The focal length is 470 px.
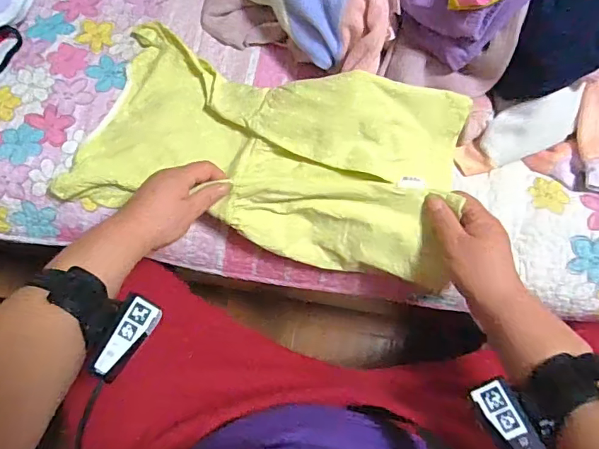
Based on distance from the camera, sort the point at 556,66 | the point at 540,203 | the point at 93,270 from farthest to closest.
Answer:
the point at 540,203 > the point at 556,66 > the point at 93,270

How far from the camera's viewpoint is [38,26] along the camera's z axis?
1.997 ft

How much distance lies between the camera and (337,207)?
0.510 meters

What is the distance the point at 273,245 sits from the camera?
52.9cm

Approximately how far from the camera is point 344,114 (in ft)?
1.699

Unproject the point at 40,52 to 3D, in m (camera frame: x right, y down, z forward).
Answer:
(-0.351, -0.232, 0.600)

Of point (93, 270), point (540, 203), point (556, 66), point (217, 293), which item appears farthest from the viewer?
point (217, 293)

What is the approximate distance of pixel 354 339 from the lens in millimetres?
1057

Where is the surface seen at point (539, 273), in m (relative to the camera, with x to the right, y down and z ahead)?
(0.265, 0.052, 0.555)

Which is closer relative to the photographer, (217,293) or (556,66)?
(556,66)

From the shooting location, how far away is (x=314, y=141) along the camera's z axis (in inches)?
20.80

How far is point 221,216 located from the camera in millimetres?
512

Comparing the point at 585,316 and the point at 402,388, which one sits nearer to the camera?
the point at 402,388

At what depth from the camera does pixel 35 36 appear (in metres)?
0.605

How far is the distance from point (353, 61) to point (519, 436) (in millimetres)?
381

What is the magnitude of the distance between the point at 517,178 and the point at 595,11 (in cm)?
19.0

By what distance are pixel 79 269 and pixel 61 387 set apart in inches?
3.54

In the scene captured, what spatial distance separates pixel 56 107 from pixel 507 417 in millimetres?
582

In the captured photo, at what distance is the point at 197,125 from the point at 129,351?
10.94 inches

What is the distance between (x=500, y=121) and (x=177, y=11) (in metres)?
0.446

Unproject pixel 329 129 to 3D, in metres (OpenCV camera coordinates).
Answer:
(0.033, -0.107, 0.524)

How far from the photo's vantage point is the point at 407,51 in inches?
22.62

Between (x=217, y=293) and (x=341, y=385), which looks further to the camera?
(x=217, y=293)
